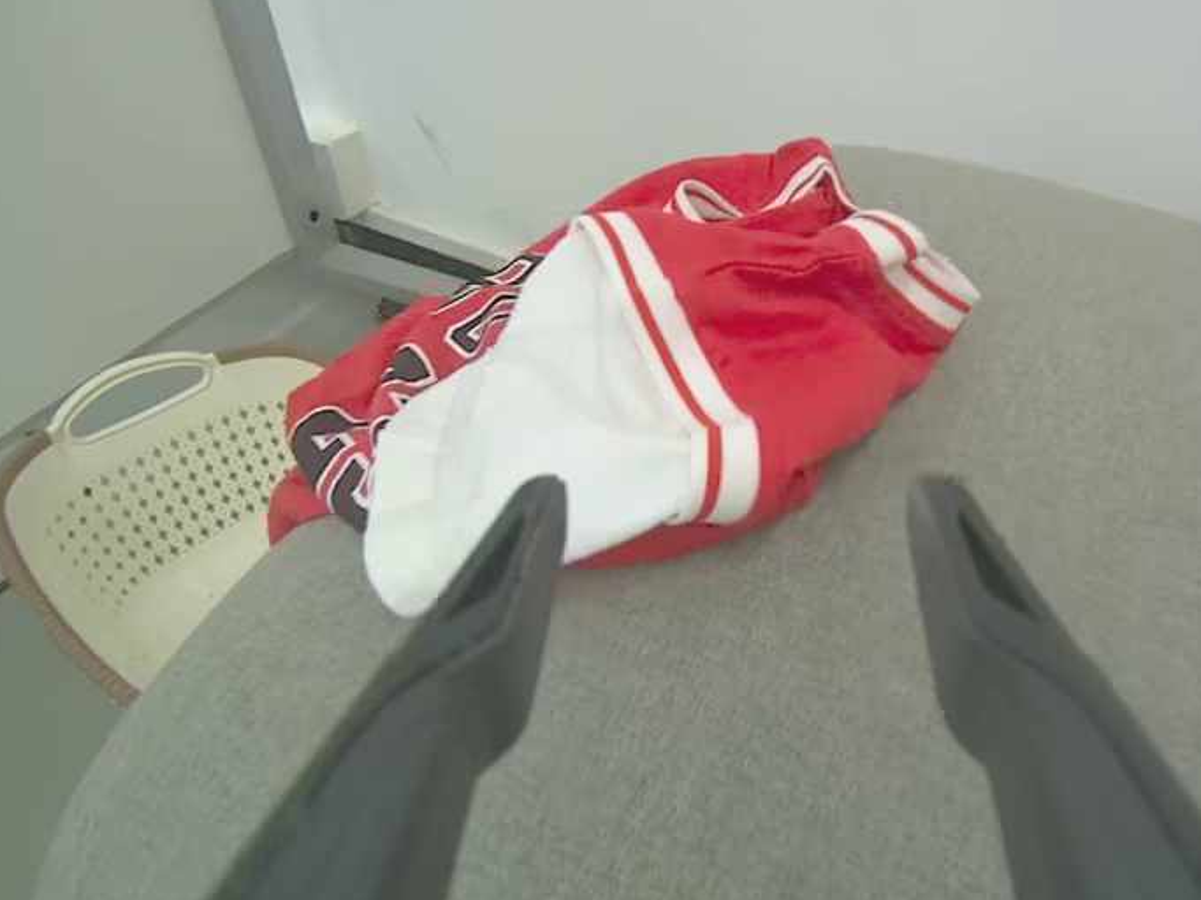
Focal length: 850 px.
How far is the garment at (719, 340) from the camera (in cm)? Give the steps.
True size ≈ 19.1 cm
Edges: (366, 541), (917, 229)
Size in the image = √((917 − 366)² + (541 − 229)²) = 633 px
Depth = focal length × true size / size in the image = 850 × 19.1 / 633 = 25.6 cm
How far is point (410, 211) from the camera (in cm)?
91.7
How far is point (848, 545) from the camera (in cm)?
25.9
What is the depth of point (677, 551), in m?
0.254
